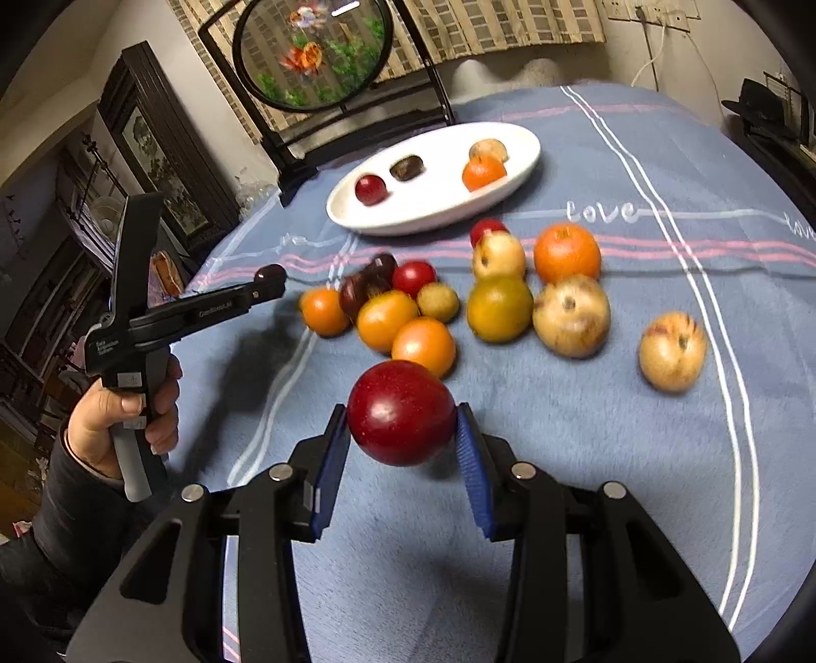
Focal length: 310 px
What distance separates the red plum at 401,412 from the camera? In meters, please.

0.100 meters

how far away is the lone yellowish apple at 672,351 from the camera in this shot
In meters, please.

0.107 meters

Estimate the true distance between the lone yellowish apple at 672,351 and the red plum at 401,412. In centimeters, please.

12.9 centimeters

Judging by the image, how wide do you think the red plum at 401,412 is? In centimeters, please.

3.9 centimeters

